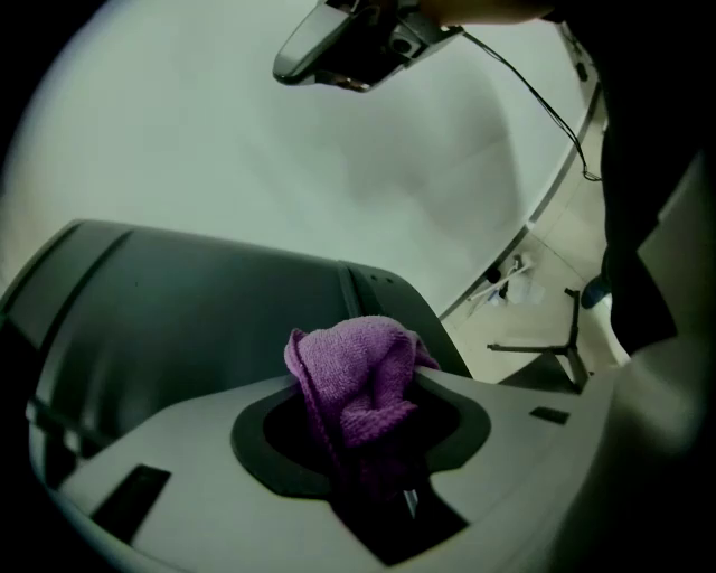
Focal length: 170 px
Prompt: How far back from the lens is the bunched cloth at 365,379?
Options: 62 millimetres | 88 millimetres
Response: 88 millimetres

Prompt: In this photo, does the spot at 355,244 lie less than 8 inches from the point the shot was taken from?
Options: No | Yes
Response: No

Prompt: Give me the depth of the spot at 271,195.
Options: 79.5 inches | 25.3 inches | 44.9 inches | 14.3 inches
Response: 14.3 inches

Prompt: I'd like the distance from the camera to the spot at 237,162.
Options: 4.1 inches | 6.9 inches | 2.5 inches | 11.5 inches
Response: 11.5 inches

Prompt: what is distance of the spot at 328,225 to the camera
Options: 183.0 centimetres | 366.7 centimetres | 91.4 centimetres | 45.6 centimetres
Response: 45.6 centimetres

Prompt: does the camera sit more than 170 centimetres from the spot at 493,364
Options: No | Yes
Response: No

